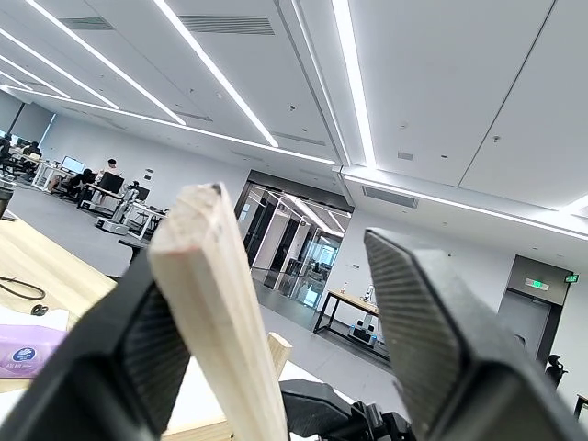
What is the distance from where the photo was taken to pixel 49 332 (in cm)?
49.2

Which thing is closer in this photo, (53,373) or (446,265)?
(53,373)

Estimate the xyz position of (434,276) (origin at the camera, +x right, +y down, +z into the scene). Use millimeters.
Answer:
(31, 10, 61)

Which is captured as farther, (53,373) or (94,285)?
(94,285)

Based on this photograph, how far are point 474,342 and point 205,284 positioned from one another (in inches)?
2.04

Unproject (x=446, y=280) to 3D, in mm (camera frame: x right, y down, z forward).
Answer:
(33, 11, 60)

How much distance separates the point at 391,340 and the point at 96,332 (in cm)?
6.9

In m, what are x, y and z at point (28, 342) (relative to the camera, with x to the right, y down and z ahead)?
(-0.435, 0.186, 0.453)

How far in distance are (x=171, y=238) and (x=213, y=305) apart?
0.020 meters

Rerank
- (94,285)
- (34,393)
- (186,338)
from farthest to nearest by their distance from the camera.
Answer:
(94,285) > (186,338) > (34,393)

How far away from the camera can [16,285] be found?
0.716 metres

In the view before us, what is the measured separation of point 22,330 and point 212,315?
61.6 centimetres

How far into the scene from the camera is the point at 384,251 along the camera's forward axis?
79 millimetres

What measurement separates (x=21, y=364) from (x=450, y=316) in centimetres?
62.7

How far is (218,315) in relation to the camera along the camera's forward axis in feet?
0.219

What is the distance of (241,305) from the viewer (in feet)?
0.251

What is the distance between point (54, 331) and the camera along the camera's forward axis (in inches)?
19.75

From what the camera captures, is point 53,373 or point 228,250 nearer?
point 53,373

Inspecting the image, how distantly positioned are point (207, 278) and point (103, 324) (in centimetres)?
2.0

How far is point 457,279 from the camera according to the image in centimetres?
6.2

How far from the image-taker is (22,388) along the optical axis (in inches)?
16.80

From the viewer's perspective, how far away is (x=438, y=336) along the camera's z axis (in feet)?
0.177

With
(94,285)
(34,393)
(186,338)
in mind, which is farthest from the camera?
(94,285)
